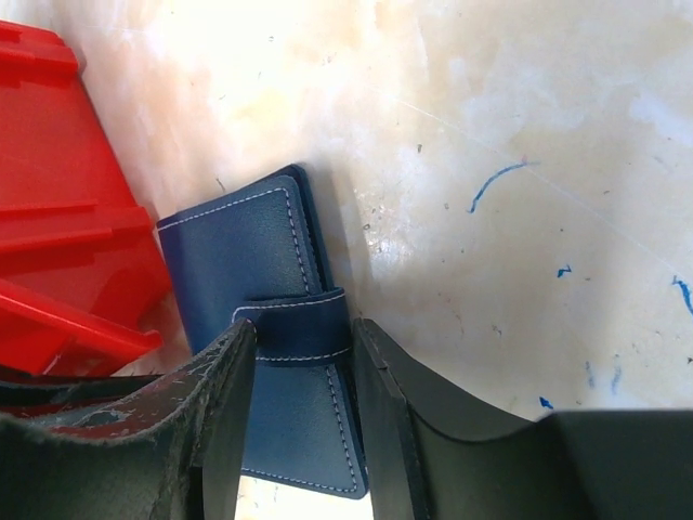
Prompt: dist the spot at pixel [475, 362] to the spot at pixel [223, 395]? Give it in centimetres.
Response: roughly 7.3 centimetres

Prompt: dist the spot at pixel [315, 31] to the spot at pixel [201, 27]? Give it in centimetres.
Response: roughly 5.3 centimetres

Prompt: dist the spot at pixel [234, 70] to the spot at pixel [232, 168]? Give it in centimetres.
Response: roughly 3.4 centimetres

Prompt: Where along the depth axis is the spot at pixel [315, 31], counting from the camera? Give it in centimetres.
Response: roughly 14.3 centimetres

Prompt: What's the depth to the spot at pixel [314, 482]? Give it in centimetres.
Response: roughly 15.7 centimetres

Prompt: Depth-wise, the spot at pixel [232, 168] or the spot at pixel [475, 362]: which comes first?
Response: the spot at pixel [475, 362]

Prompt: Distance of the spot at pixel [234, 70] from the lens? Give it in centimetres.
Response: roughly 16.3 centimetres

